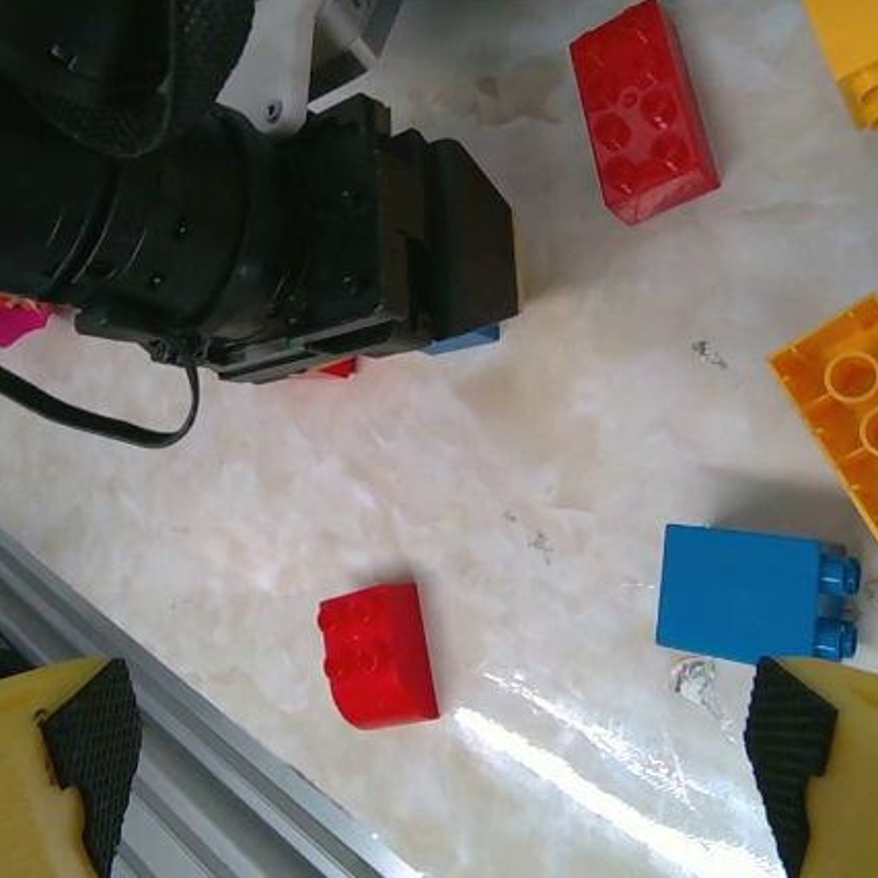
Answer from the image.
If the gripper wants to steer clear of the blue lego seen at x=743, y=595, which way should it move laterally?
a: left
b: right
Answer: a: left
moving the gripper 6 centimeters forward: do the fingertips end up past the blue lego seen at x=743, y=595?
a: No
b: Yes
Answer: a: No
